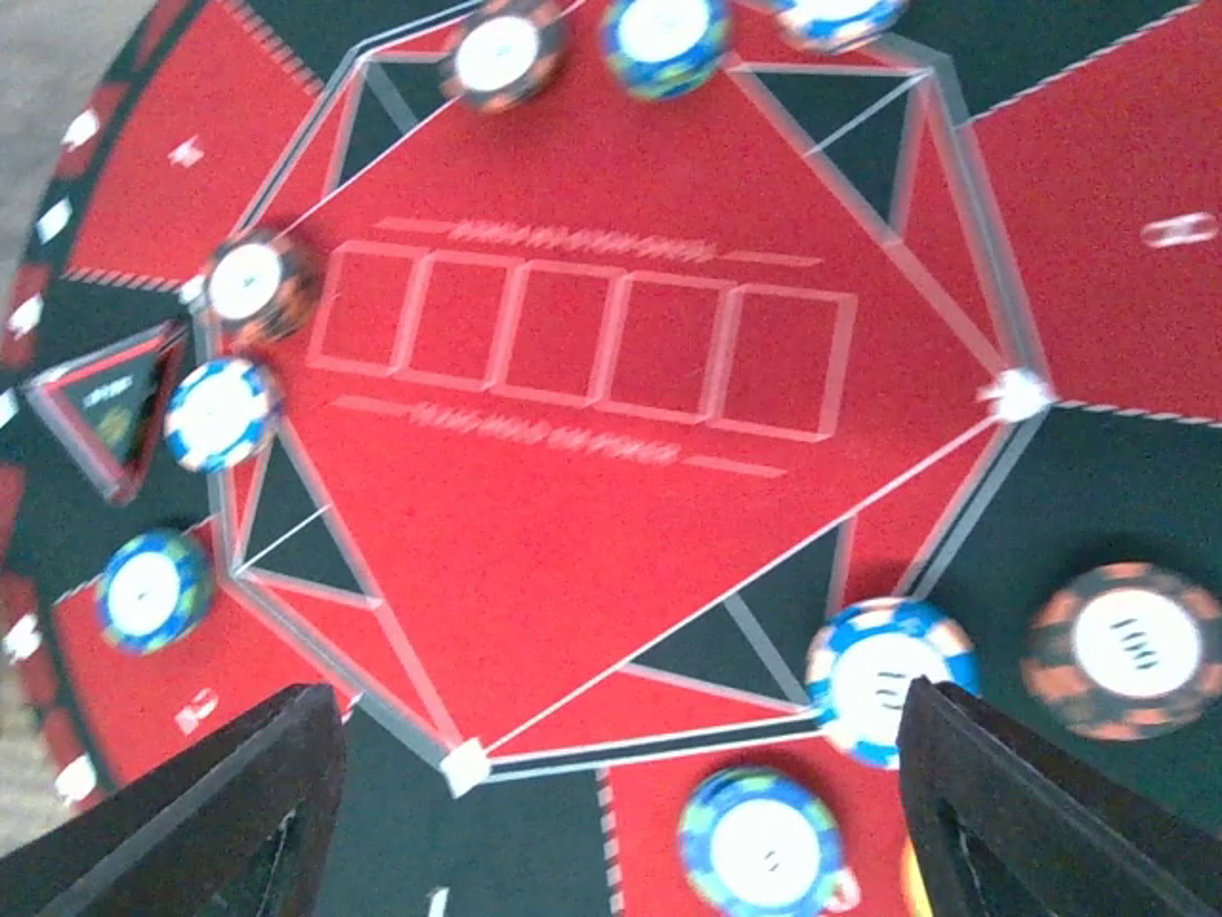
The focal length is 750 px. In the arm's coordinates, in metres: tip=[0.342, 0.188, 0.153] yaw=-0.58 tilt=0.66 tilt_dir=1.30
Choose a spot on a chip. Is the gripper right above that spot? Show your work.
Chip: at (1121, 660)
Going straight down, the gripper lands at: (723, 653)
Gap right in the image ~ 0.102 m
Gap up in the image ~ 0.001 m
Image right, in the arm's axes = (cos(yaw), sin(yaw)) = (cos(-0.58), sin(-0.58)) = (0.836, -0.548)
Image up, in the arm's axes = (-sin(yaw), cos(yaw)) = (0.548, 0.836)
Move = gap right * image right + gap up * image up = 0.102 * (0.836, -0.548) + 0.001 * (0.548, 0.836) = (0.086, -0.055) m
Target = tip + move = (0.342, 0.188) + (0.086, -0.055) = (0.428, 0.133) m
Distance to move = sqrt(0.086**2 + (-0.055)**2) = 0.102 m
Lined up (within 0.02 m)? 0.102 >= 0.02, so no
